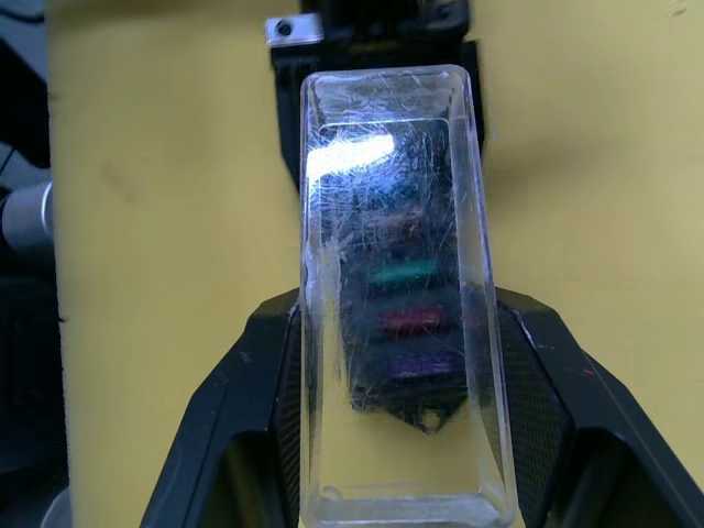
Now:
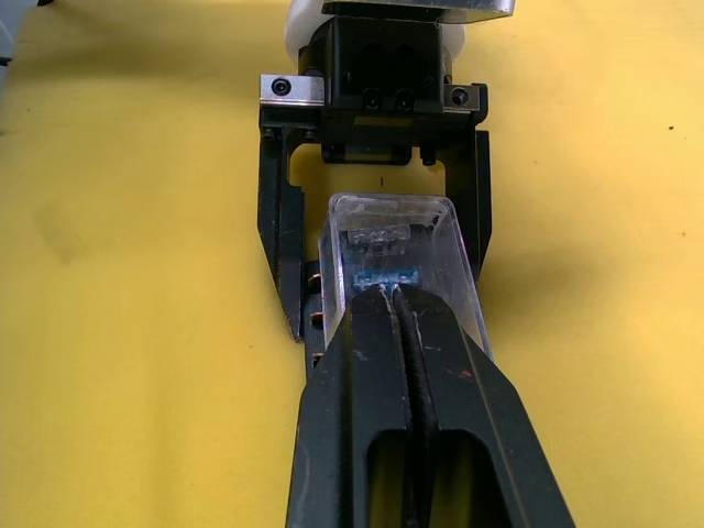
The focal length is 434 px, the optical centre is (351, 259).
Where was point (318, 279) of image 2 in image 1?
moved
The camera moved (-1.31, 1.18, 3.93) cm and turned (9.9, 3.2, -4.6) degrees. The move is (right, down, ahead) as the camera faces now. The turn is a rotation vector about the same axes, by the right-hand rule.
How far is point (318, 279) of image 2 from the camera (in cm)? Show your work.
Match in image 1: it moved, so can't triangulate
Estimated depth ≈ 14.5 cm
